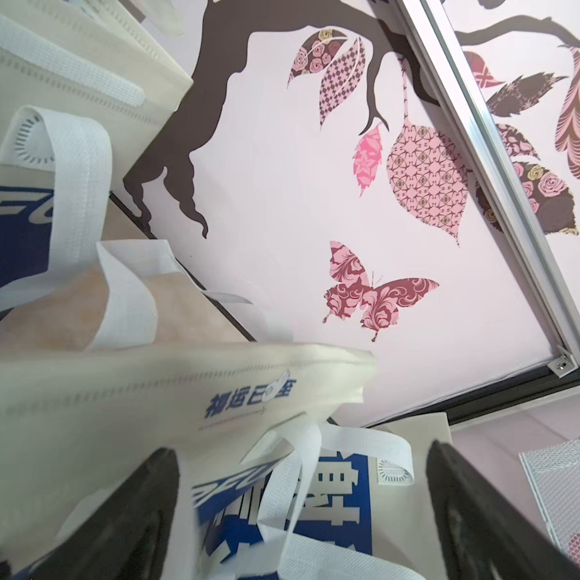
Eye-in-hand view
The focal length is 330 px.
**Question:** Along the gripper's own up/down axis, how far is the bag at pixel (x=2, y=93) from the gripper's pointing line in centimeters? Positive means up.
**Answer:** 9.2

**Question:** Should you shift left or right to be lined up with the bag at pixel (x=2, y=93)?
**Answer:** left

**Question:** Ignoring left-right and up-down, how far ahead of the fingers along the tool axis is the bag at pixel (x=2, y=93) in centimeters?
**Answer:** 9.2

